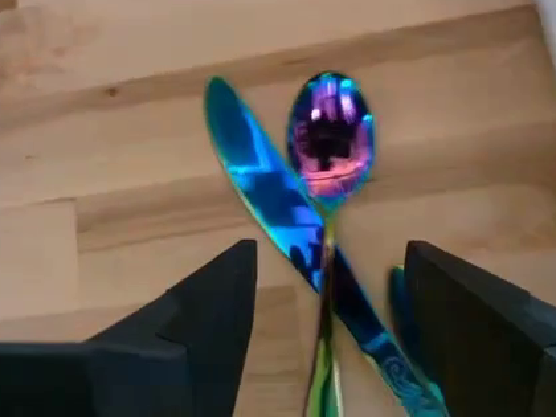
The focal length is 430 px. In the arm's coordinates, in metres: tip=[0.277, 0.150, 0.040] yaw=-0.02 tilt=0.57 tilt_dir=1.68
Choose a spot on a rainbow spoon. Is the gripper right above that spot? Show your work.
Rainbow spoon: pixel (331, 139)
Where the gripper would land: (319, 262)
Error right in the picture ~ 0.005 m
Error up in the picture ~ 0.041 m
Picture right, in the arm's axes = (cos(yaw), sin(yaw)) = (cos(-0.02), sin(-0.02)) = (1.000, -0.020)
Picture up, in the arm's axes = (-sin(yaw), cos(yaw)) = (0.020, 1.000)
Move = error right * picture right + error up * picture up = 0.005 * (1.000, -0.020) + 0.041 * (0.020, 1.000) = (0.006, 0.041) m
Goal = tip + move = (0.277, 0.150) + (0.006, 0.041) = (0.283, 0.191) m
Length of the move = sqrt(0.006**2 + 0.041**2) = 0.041 m
Lined up (within 0.02 m)? 0.041 >= 0.02, so no
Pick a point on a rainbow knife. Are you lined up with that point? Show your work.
Rainbow knife: pixel (256, 179)
Where the gripper would land: (319, 262)
Error right in the picture ~ -0.022 m
Error up in the picture ~ 0.030 m
Picture right, in the arm's axes = (cos(yaw), sin(yaw)) = (cos(-0.02), sin(-0.02)) = (1.000, -0.020)
Picture up, in the arm's axes = (-sin(yaw), cos(yaw)) = (0.020, 1.000)
Move = error right * picture right + error up * picture up = -0.022 * (1.000, -0.020) + 0.030 * (0.020, 1.000) = (-0.021, 0.030) m
Goal = tip + move = (0.277, 0.150) + (-0.021, 0.030) = (0.256, 0.180) m
Length of the move = sqrt((-0.021)**2 + 0.030**2) = 0.037 m
Lined up (within 0.02 m)? 0.037 >= 0.02, so no
